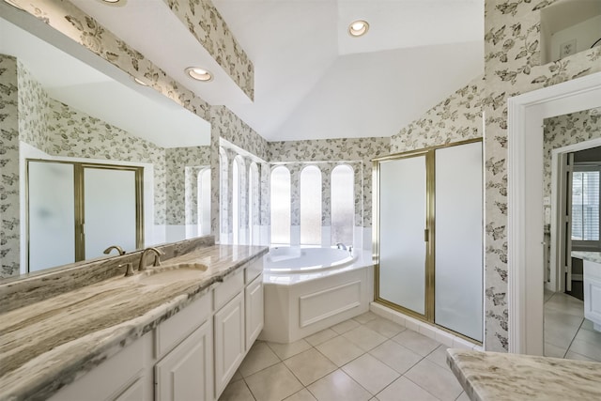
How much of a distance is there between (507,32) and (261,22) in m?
1.68

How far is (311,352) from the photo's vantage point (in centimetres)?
198

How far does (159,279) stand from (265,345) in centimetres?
125

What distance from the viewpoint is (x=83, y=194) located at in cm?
110

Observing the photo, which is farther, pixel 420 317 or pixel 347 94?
pixel 347 94

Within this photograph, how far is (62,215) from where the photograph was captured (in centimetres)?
102

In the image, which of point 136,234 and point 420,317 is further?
point 420,317

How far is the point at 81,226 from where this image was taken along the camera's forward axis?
111 centimetres

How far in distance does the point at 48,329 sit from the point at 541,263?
232 cm

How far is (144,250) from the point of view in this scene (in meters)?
1.43

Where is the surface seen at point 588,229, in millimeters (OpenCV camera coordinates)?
(1708, 173, 1359)

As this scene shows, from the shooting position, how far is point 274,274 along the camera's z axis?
2.35m

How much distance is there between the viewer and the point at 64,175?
1.03 meters

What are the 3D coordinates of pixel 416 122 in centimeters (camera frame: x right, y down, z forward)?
(164, -111, 325)

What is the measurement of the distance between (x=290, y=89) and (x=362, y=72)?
89cm

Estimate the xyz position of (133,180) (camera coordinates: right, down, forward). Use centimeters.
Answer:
(-100, -12, 137)

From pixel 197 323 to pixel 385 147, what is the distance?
344 cm

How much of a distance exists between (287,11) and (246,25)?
33 centimetres

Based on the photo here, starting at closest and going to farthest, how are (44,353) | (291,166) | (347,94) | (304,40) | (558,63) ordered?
(44,353) → (558,63) → (304,40) → (347,94) → (291,166)

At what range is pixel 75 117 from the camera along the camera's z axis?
3.51 feet

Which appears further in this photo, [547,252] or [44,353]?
[547,252]

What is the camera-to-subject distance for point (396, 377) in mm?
1700

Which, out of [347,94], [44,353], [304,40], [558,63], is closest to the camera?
[44,353]
